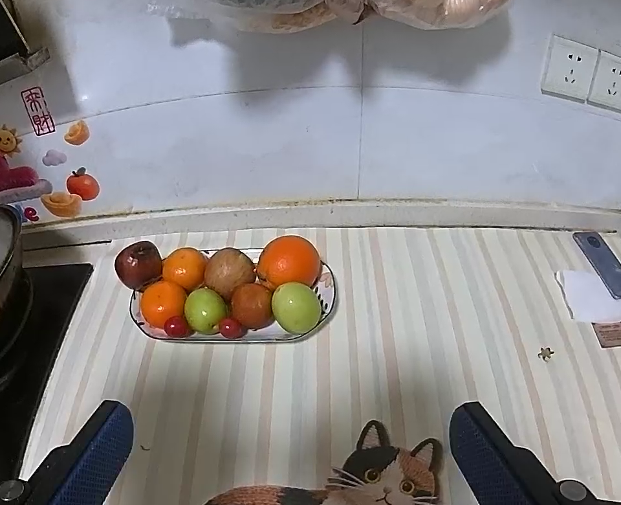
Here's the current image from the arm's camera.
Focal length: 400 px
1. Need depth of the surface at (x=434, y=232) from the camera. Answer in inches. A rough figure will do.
about 25 inches
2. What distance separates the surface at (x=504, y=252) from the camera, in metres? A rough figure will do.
about 0.60 metres
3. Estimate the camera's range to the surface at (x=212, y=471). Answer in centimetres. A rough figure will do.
about 37 centimetres
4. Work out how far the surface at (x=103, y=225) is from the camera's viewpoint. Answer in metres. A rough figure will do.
about 0.63 metres
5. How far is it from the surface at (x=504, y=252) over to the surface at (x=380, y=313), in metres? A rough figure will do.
about 0.25 metres
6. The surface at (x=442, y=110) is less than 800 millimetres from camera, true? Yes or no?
yes
